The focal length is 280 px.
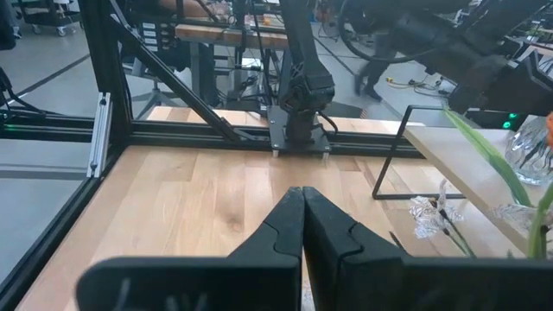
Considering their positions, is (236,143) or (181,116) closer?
(236,143)

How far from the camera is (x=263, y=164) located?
1.791 feet

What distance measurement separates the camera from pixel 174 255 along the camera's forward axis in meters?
0.361

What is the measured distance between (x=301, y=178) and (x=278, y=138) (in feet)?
0.361

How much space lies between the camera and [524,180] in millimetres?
315

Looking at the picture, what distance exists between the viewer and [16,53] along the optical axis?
3115 millimetres

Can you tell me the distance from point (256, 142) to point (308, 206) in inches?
19.45

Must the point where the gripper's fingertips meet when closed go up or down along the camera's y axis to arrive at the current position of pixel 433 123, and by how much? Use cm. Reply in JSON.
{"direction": "up", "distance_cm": 6.2}

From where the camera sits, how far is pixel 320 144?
0.588 meters

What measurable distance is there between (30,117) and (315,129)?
58.2 cm

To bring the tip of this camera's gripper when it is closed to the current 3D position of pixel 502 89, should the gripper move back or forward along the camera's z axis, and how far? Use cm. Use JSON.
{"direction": "forward", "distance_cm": 19.0}

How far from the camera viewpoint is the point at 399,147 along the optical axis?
0.626 m

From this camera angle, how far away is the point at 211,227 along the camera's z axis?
1.324 feet

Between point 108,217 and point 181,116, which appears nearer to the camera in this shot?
point 108,217

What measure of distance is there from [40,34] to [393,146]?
5.077 m

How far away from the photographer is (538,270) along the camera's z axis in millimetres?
35

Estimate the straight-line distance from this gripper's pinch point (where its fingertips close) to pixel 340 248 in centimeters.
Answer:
4.6

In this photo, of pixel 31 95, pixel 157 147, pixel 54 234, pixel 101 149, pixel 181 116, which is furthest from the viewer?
pixel 31 95

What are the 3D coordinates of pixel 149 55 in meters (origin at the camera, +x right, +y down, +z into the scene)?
(-0.213, -0.165, 0.474)

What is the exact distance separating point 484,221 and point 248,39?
57.95 inches

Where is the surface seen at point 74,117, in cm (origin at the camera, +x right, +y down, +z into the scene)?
(-41.6, -7.2, 57.6)

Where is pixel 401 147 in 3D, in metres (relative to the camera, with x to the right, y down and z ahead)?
(0.282, -0.013, 0.628)

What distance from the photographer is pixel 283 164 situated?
553 mm

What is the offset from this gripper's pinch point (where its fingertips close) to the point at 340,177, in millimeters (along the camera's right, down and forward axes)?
(112, 28, 428)

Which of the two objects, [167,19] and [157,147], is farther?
[167,19]

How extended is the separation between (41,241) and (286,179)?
36.1 centimetres

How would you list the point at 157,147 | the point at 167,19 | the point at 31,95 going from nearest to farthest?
the point at 157,147
the point at 167,19
the point at 31,95
